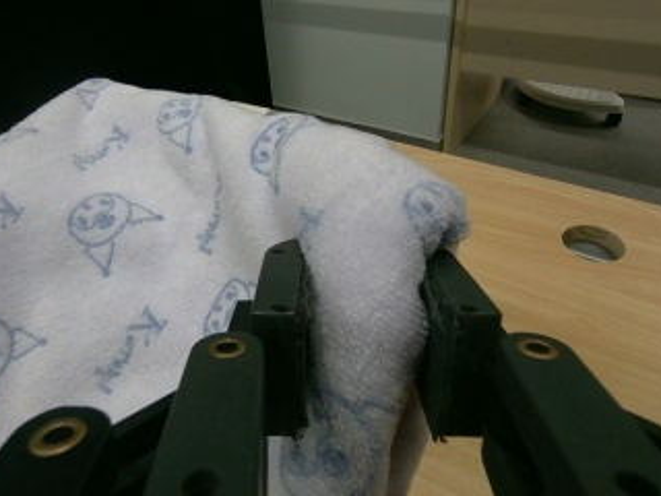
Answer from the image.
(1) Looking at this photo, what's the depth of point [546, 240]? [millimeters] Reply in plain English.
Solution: I'd say 403 millimeters.
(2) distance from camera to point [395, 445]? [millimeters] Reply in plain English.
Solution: Point [395, 445] sits about 94 millimeters away.
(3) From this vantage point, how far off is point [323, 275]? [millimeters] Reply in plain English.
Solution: It's 90 millimeters away.
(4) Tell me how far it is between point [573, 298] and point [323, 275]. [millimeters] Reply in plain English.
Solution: Approximately 324 millimeters.
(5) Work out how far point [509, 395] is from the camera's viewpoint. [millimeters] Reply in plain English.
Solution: I'd say 66 millimeters.
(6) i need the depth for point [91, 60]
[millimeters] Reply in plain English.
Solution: Depth: 1061 millimeters.
